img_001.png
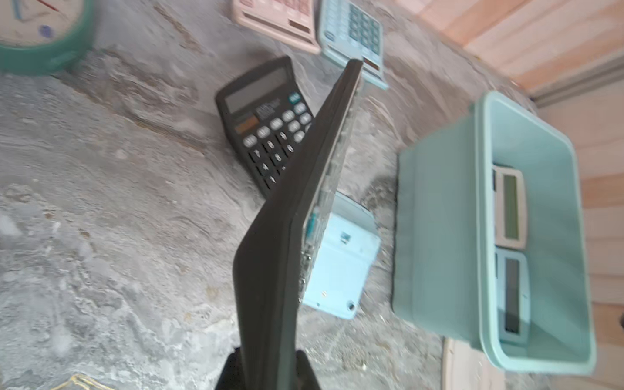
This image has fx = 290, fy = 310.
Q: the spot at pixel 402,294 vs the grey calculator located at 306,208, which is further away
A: spot at pixel 402,294
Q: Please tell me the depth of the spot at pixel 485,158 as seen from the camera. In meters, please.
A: 0.353
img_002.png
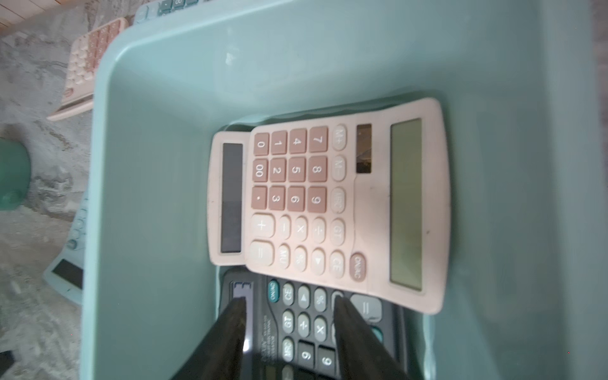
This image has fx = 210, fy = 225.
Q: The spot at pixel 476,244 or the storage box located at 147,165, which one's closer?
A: spot at pixel 476,244
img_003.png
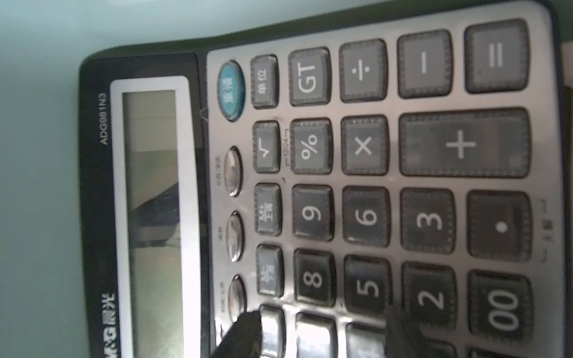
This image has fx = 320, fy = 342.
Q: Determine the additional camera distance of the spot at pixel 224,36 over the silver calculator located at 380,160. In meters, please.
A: 0.027
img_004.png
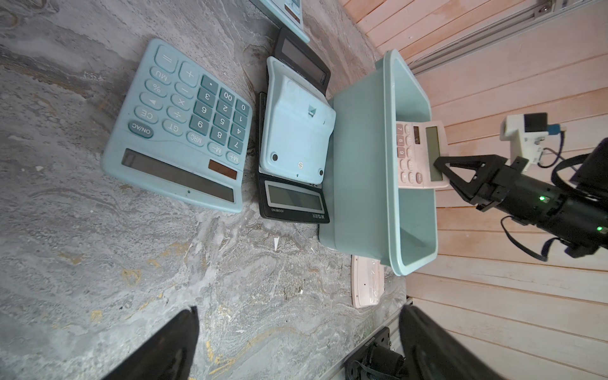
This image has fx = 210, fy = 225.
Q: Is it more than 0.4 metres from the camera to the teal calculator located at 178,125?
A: no
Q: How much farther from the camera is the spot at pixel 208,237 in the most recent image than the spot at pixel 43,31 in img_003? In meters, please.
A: 0.124
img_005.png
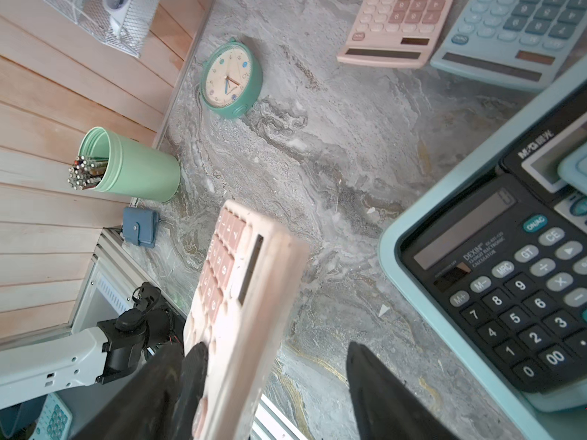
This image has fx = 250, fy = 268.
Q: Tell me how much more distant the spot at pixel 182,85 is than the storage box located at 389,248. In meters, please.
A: 0.307
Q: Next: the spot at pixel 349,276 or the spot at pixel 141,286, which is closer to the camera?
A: spot at pixel 349,276
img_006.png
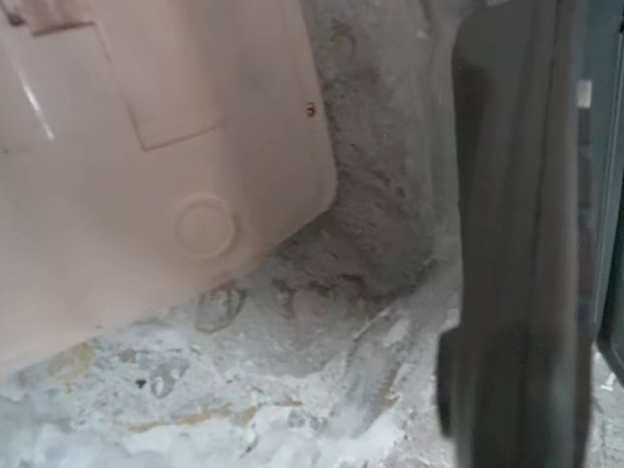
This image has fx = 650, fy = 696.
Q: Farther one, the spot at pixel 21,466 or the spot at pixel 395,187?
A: spot at pixel 395,187
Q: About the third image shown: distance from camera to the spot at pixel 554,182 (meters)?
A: 0.074
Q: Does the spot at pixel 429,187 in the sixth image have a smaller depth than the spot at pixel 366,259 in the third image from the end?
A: yes
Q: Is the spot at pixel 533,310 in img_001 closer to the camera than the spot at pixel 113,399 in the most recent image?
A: no
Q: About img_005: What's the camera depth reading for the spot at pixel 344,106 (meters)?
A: 0.407
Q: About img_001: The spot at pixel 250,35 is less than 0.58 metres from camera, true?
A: yes
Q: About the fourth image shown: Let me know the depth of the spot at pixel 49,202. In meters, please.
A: 0.158
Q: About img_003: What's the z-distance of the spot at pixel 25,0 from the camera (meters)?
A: 0.098
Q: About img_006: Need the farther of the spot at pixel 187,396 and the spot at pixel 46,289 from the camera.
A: spot at pixel 187,396
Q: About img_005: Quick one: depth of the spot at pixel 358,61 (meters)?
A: 0.364
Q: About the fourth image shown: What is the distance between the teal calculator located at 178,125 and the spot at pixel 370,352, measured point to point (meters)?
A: 0.524
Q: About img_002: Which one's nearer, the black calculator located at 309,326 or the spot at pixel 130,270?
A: spot at pixel 130,270
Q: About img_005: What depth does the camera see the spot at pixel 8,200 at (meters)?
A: 0.398
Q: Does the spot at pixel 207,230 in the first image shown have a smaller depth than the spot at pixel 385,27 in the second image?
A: no
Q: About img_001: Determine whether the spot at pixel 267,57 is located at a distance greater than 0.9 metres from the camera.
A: no
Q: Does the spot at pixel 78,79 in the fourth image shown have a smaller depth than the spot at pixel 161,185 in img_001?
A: yes
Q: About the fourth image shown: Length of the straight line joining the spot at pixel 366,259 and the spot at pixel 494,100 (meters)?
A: 0.570
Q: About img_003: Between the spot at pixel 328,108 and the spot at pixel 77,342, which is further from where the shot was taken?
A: spot at pixel 77,342
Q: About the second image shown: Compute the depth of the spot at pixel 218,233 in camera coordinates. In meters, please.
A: 0.196
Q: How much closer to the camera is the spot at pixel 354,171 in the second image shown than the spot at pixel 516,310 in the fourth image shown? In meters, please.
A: 0.391
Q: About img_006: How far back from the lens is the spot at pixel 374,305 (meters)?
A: 0.202
